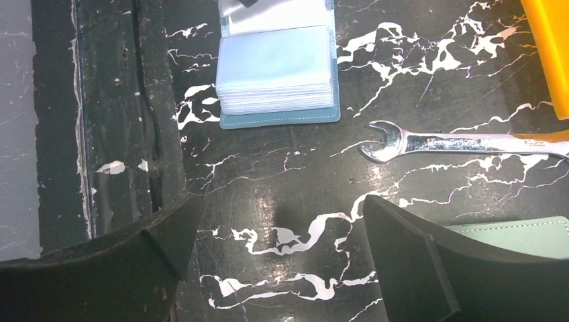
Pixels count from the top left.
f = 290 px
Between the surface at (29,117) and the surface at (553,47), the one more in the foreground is the surface at (553,47).
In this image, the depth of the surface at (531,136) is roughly 213mm.
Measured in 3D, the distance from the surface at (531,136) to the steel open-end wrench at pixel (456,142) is 51mm.
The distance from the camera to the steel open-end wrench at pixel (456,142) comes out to 223mm.
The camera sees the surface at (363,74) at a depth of 248mm.
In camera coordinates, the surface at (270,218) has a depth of 242mm.
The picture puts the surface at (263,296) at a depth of 233mm.
